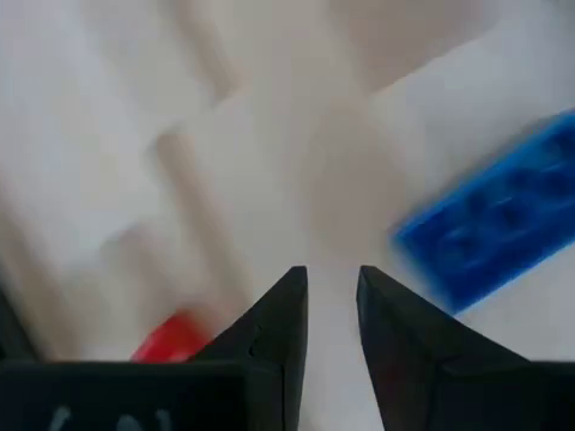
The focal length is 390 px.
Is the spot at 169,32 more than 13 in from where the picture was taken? Nope
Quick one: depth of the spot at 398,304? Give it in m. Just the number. 0.081
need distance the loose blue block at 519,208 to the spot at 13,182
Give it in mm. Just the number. 196
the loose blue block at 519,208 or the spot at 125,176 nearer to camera loose blue block at 519,208
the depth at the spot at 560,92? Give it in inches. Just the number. 4.7
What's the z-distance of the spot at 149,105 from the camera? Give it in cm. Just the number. 14.7
